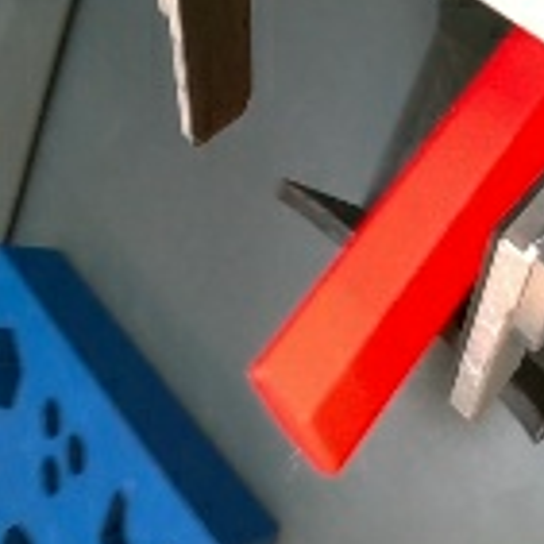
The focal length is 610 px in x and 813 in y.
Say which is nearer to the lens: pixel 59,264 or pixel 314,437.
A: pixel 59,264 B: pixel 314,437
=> B
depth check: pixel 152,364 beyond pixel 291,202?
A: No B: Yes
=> B
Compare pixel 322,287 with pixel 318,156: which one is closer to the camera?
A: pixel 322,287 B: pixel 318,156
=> A
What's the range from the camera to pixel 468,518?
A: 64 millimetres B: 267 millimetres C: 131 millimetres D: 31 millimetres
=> B
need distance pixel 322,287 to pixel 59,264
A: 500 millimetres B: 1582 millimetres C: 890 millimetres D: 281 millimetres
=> D
